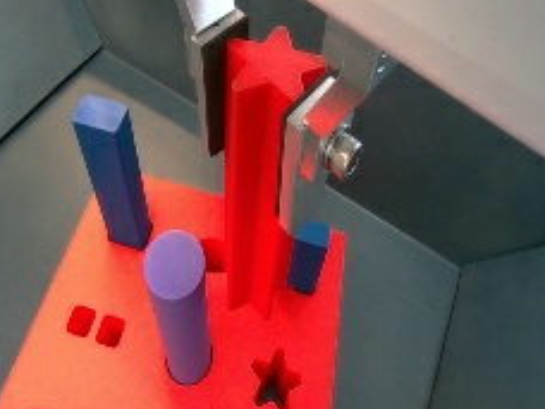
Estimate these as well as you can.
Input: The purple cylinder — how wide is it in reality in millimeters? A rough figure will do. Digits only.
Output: 26
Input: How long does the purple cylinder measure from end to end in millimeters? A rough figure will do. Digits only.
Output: 98
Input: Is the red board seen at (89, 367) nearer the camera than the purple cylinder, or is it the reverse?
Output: purple cylinder
